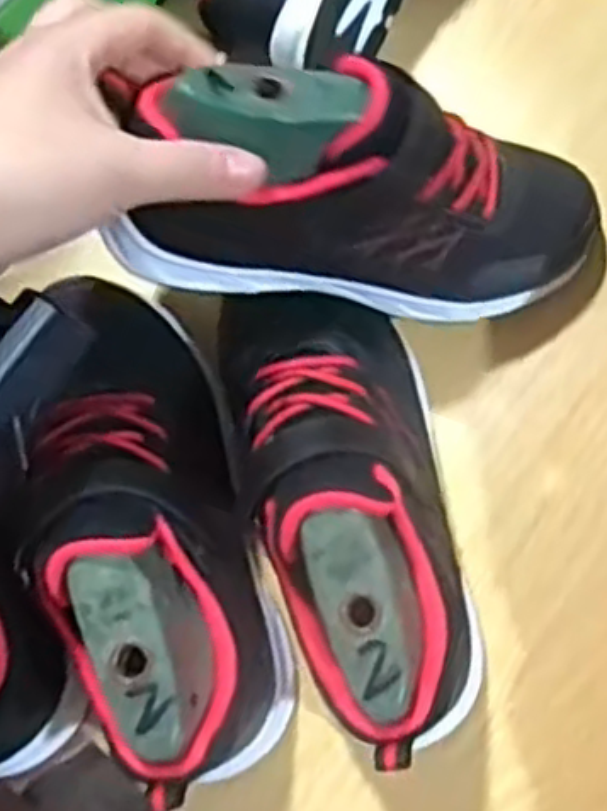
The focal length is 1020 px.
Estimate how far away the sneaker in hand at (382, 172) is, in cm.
44.0
